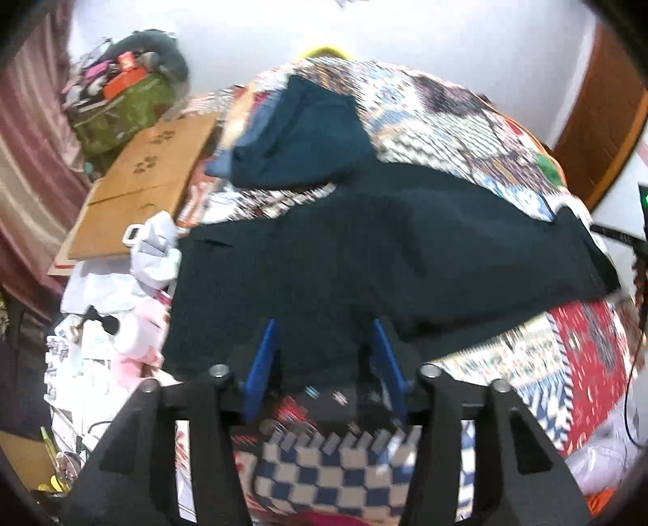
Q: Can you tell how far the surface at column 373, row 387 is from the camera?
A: 14.2 cm.
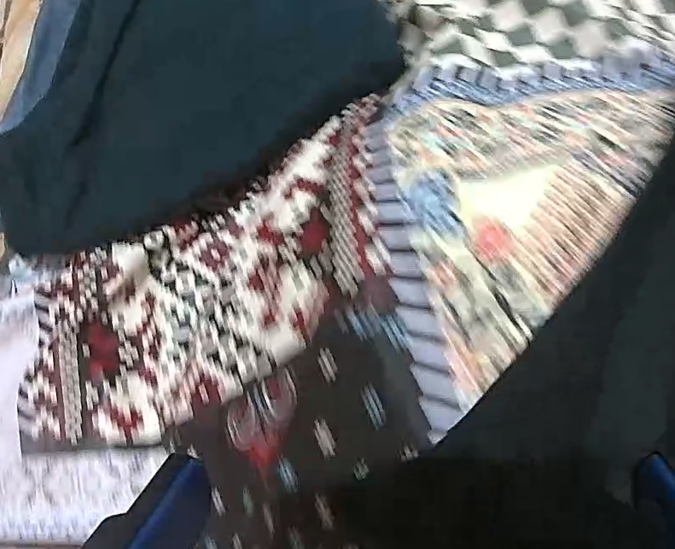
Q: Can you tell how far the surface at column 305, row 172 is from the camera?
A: 23.7 cm.
